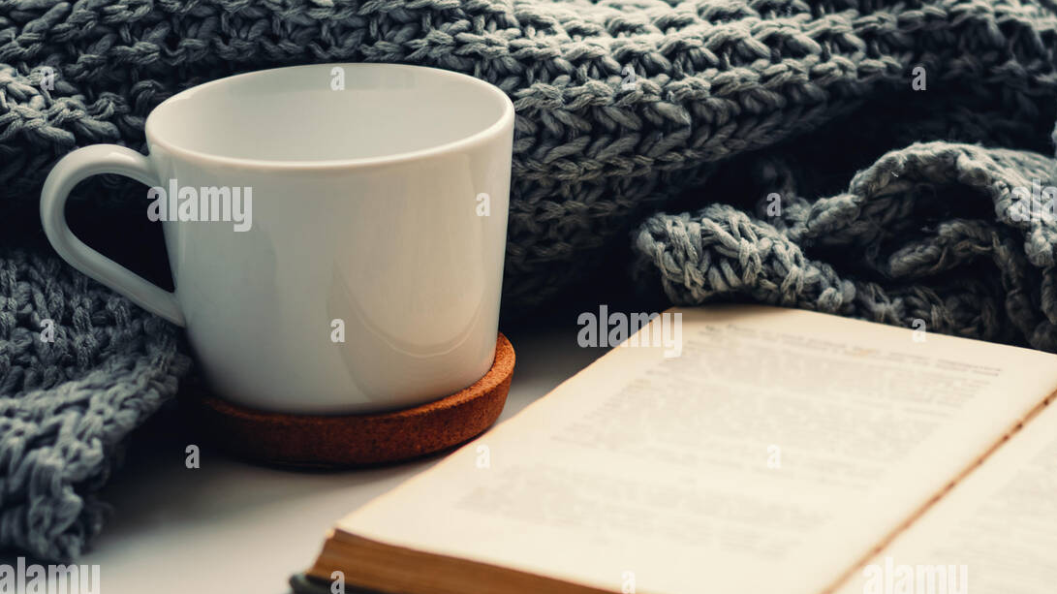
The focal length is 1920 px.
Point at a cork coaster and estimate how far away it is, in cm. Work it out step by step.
Pixel: (359, 428)
Edge pixels: (213, 441), (500, 408)
Size in pixels = √((500 - 213)² + (441 - 408)²) = 289 px
Physical size ≈ 7.5 cm
Distance = focal length × physical size / size in pixels = 1920 × 7.5 / 289 = 49.8 cm
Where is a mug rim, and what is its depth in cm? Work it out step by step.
Pixel: (334, 162)
Edge pixels: (145, 135), (515, 111)
Size in pixels = √((515 - 145)² + (135 - 111)²) = 371 px
Physical size ≈ 9.2 cm
Distance = focal length × physical size / size in pixels = 1920 × 9.2 / 371 = 47.6 cm
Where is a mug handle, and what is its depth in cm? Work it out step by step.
Pixel: (83, 252)
Edge pixels: (71, 152), (176, 325)
Size in pixels = √((176 - 71)² + (325 - 152)²) = 202 px
Physical size ≈ 5.1 cm
Distance = focal length × physical size / size in pixels = 1920 × 5.1 / 202 = 48.5 cm
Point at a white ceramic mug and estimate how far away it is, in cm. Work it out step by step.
Pixel: (320, 231)
Edge pixels: (41, 203), (502, 249)
Size in pixels = √((502 - 41)² + (249 - 203)²) = 463 px
Physical size ≈ 11.8 cm
Distance = focal length × physical size / size in pixels = 1920 × 11.8 / 463 = 48.9 cm
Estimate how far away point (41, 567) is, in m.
0.460
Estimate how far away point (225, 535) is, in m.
0.478
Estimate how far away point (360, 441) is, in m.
0.497
